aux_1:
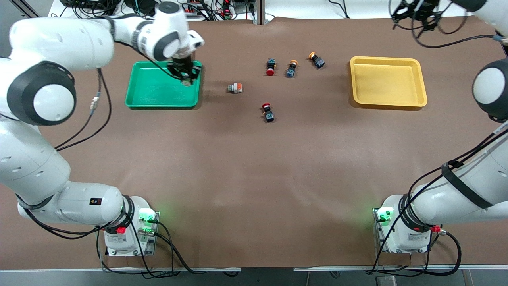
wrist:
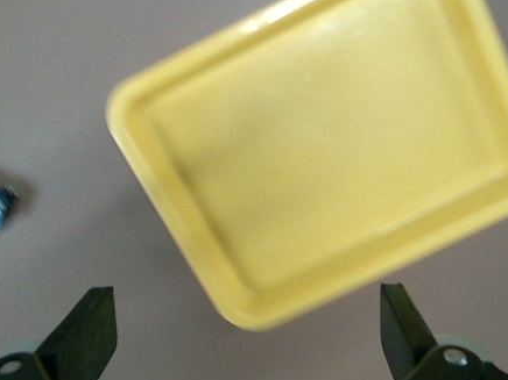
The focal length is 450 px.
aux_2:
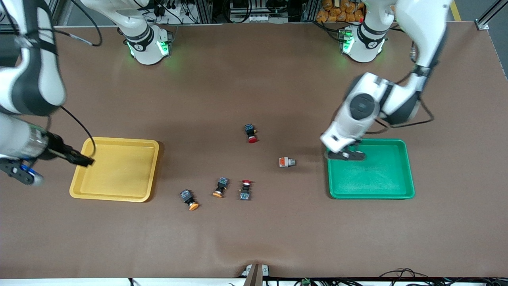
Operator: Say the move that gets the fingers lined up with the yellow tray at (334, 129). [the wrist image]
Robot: Right by 0.065 m, then up by 0.030 m.
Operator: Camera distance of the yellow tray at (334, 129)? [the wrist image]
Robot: 0.420 m.
